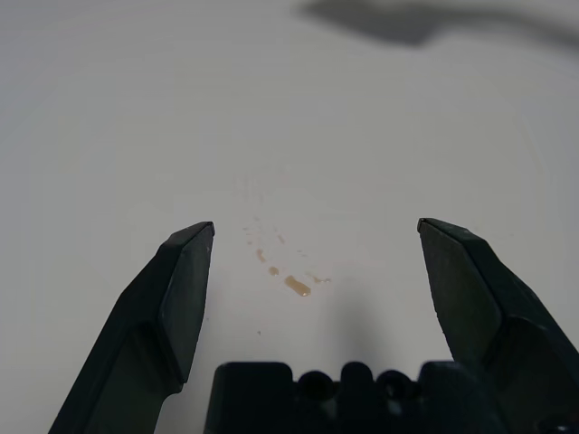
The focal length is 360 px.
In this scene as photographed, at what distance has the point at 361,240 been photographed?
0.700ft

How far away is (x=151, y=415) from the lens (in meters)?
0.080

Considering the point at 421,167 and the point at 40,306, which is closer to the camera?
the point at 40,306

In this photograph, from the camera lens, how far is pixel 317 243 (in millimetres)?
211

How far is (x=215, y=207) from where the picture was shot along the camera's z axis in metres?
0.225

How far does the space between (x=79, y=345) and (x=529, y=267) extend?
24.2 cm

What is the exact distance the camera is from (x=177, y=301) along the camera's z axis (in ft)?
0.293

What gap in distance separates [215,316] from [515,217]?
0.200 m

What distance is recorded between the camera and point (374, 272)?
199mm

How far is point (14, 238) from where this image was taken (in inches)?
7.83

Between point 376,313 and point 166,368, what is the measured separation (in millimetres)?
123

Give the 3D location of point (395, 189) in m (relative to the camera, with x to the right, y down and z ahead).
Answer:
(0.072, -0.020, 0.246)

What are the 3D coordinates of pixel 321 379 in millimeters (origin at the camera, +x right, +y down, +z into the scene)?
(5, 28, 61)

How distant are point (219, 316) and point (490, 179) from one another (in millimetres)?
214

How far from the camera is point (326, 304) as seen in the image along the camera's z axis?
184 mm

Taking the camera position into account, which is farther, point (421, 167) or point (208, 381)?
point (421, 167)

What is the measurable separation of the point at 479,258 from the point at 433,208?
0.507 feet

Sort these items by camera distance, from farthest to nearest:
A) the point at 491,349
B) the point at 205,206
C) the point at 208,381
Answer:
1. the point at 205,206
2. the point at 208,381
3. the point at 491,349

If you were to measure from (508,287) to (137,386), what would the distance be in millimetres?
84

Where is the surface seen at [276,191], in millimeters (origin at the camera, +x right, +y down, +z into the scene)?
(-10, -18, 238)

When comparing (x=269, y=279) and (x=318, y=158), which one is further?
(x=318, y=158)

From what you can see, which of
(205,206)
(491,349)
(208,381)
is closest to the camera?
(491,349)

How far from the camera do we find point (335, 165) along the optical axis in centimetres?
26.0
